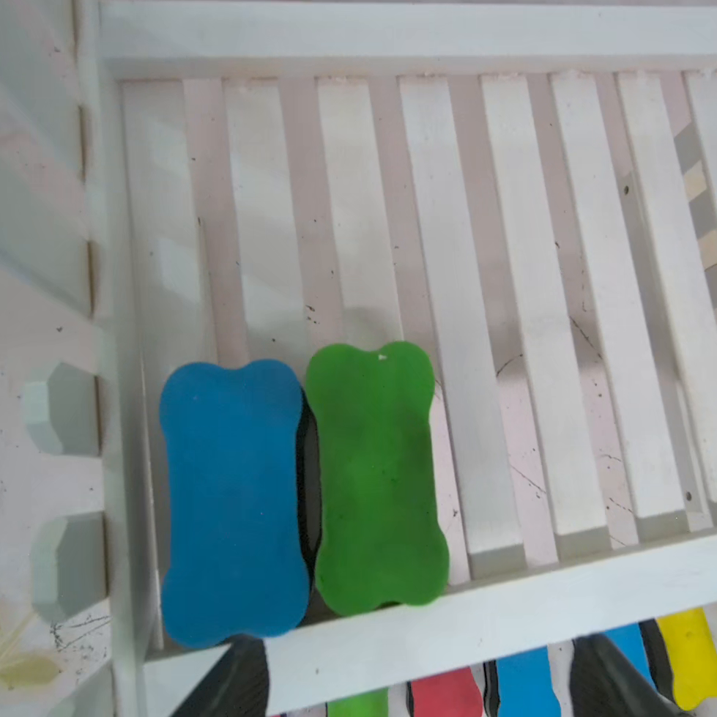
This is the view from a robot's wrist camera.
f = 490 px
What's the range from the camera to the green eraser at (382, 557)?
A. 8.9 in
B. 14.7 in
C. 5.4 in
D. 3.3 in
C. 5.4 in
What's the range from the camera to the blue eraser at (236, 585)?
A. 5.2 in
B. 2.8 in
A. 5.2 in
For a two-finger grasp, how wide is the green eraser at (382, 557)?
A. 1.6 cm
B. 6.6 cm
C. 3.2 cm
C. 3.2 cm
